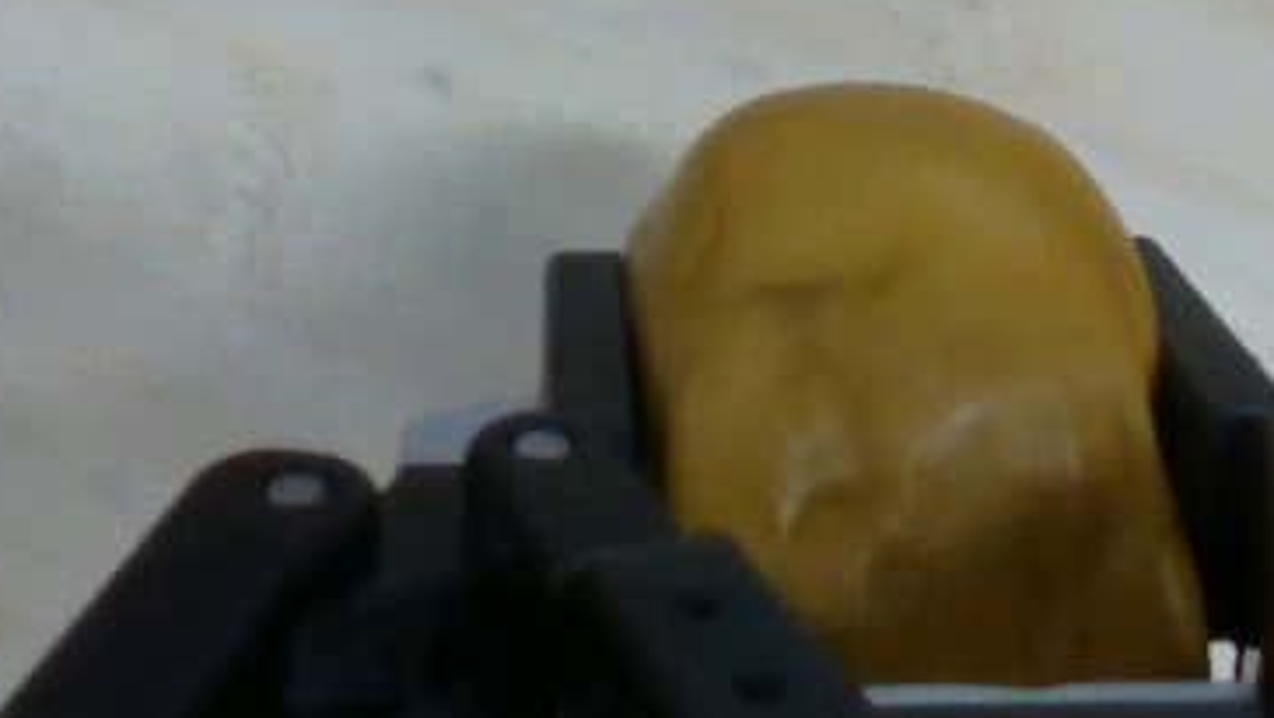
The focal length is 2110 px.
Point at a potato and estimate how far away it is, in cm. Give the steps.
Location: (894, 306)
Edges: (660, 439), (1157, 356)
Apparent size = √((1157 - 660)² + (439 - 356)²) = 504 px
Real size ≈ 4.1 cm
Distance = focal length × real size / apparent size = 2110 × 4.1 / 504 = 17.2 cm
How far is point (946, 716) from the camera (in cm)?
11.7
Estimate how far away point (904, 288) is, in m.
0.17
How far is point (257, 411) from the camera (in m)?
0.25
